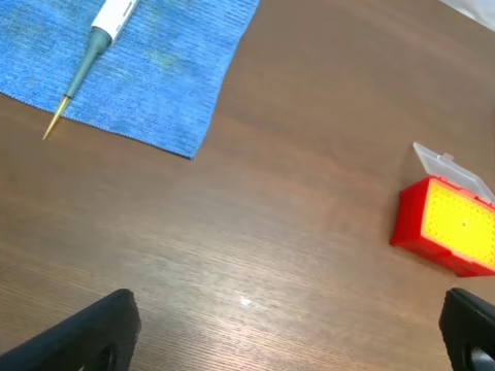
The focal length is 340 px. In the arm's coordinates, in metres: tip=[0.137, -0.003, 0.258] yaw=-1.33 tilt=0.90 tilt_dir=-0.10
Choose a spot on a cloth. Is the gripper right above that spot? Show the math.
Cloth: at (145, 98)
Going straight down, the gripper lands at: (192, 309)
Error right in the image: about -0.082 m
Error up in the image: about 0.221 m
Image right, in the arm's axes = (cos(yaw), sin(yaw)) = (cos(-1.33), sin(-1.33)) = (0.238, -0.971)
Image up, in the arm's axes = (-sin(yaw), cos(yaw)) = (0.971, 0.238)
Move = error right * image right + error up * image up = -0.082 * (0.238, -0.971) + 0.221 * (0.971, 0.238) = (0.195, 0.132) m
Goal = tip + move = (0.137, -0.003) + (0.195, 0.132) = (0.332, 0.129) m
Length of the move = sqrt(0.195^2 + 0.132^2) = 0.235 m
Lined up (within 0.02 m)? 0.235 >= 0.02, so no
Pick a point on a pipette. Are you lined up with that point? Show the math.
Pipette: at (108, 17)
Going straight down, the gripper lands at: (192, 309)
Error right in the image: about -0.135 m
Error up in the image: about 0.303 m
Image right, in the arm's axes = (cos(yaw), sin(yaw)) = (cos(-1.33), sin(-1.33)) = (0.238, -0.971)
Image up, in the arm's axes = (-sin(yaw), cos(yaw)) = (0.971, 0.238)
Move = error right * image right + error up * image up = -0.135 * (0.238, -0.971) + 0.303 * (0.971, 0.238) = (0.262, 0.203) m
Goal = tip + move = (0.137, -0.003) + (0.262, 0.203) = (0.399, 0.200) m
Length of the move = sqrt(0.262^2 + 0.203^2) = 0.331 m
Lined up (within 0.02 m)? 0.331 >= 0.02, so no
